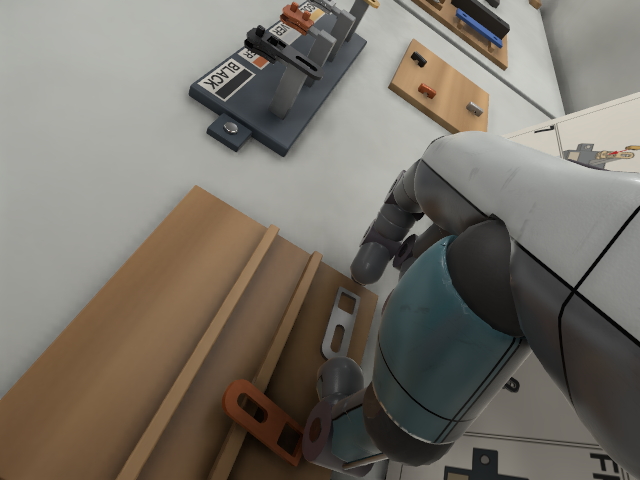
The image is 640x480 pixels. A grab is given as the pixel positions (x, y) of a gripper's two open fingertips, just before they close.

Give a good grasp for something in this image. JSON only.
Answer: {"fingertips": [[263, 96], [282, 72]]}

